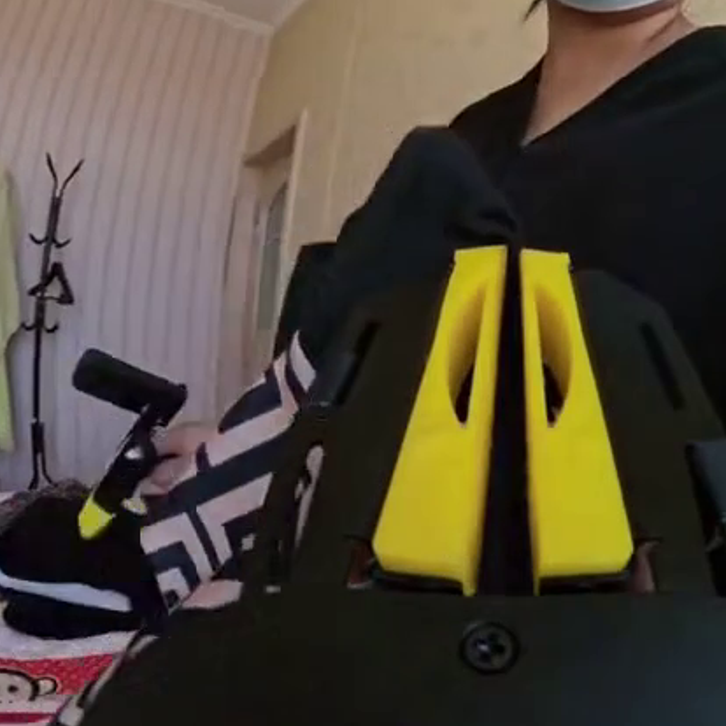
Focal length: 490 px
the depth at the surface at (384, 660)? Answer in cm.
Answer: 5.5 cm
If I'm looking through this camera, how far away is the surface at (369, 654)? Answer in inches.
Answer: 2.2 in
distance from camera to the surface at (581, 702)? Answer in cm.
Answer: 4.5 cm
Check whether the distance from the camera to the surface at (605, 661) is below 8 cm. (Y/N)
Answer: Y
